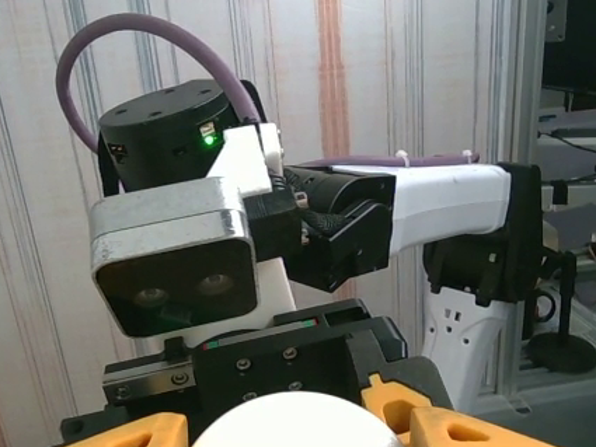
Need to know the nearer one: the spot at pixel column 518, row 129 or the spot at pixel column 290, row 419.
the spot at pixel column 290, row 419
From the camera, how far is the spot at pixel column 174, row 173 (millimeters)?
218 millimeters
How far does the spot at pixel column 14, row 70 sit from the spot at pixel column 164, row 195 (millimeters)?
608 millimeters
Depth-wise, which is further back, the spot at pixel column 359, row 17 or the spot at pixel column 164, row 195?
the spot at pixel column 359, row 17
